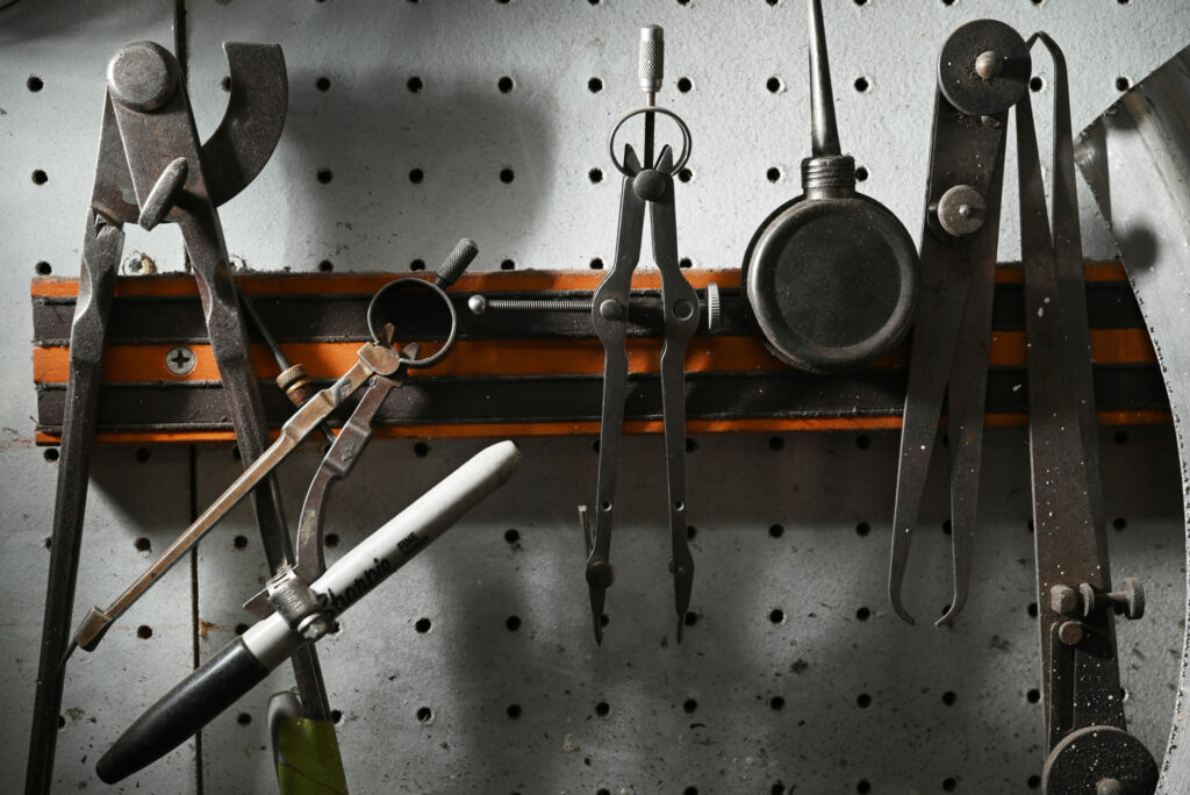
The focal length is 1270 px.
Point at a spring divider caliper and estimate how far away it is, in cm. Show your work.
Pixel: (295, 431)
Edge pixels: (66, 652), (474, 256)
Size in the image = √((474 - 66)² + (652 - 256)²) = 569 px
Physical size ≈ 15.6 cm
Distance from the camera = focal length · physical size / size in the image = 1270 · 15.6 / 569 = 34.8 cm
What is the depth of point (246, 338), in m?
0.354
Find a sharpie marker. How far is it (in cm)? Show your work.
Pixel: (278, 631)
Edge pixels: (102, 778), (516, 449)
Size in the image = √((516 - 102)² + (778 - 449)²) = 529 px
Physical size ≈ 13.3 cm
Distance from the camera = focal length · physical size / size in the image = 1270 · 13.3 / 529 = 31.9 cm
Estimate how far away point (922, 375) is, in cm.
37.0
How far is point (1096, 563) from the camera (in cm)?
37.3
